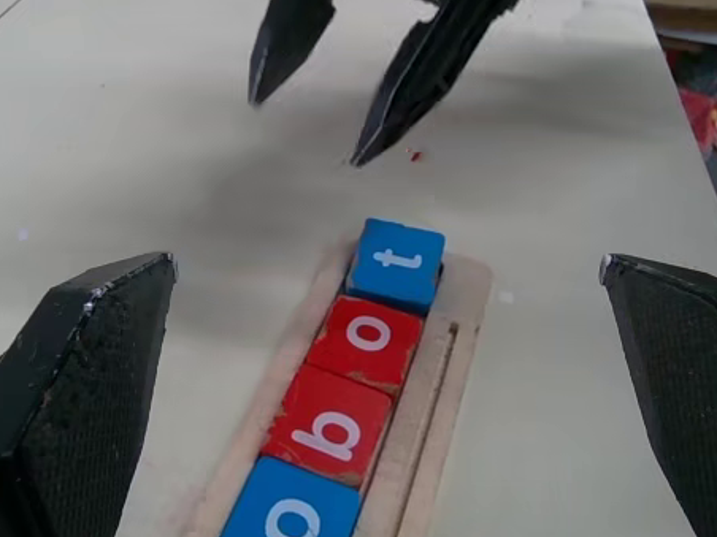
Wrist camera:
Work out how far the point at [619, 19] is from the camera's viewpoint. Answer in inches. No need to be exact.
15
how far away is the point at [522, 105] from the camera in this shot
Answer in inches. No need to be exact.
12
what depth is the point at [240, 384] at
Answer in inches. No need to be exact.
8
